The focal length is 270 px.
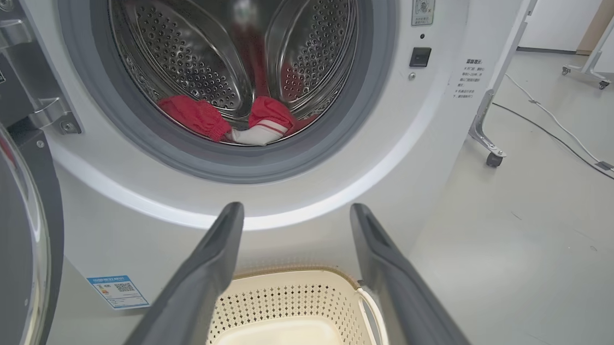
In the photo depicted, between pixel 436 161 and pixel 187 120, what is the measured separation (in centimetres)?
34.6

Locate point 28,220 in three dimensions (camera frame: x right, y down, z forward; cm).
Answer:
(-17.8, 3.1, 15.9)

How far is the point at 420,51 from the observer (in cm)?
28.0

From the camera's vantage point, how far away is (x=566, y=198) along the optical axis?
32.24 inches

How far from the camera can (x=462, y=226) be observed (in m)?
0.707

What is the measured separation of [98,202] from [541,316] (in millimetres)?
786

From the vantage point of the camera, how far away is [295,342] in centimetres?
45.1

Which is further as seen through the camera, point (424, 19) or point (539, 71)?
point (539, 71)

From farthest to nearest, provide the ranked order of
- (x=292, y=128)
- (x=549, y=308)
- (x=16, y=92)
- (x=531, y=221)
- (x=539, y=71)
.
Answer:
(x=539, y=71) → (x=531, y=221) → (x=549, y=308) → (x=292, y=128) → (x=16, y=92)

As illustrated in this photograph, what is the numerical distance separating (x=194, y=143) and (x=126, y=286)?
0.905 ft

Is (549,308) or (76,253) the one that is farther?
(549,308)

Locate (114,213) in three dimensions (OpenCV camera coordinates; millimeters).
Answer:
(-239, 52, 324)

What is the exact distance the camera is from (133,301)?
44.8 centimetres

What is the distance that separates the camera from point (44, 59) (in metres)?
0.222

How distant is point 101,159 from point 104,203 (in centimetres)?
5.6

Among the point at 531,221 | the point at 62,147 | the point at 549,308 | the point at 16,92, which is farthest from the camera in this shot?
the point at 531,221

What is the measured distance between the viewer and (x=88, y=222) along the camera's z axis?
1.066ft

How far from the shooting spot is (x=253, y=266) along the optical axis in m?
0.434

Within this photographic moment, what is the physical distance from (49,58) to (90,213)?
18.4 cm

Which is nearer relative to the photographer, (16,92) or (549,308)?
(16,92)

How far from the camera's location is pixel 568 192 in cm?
84.1

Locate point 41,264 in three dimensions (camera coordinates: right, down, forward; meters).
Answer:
(-0.173, 0.060, 0.164)

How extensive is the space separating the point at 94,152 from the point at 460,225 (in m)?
0.786
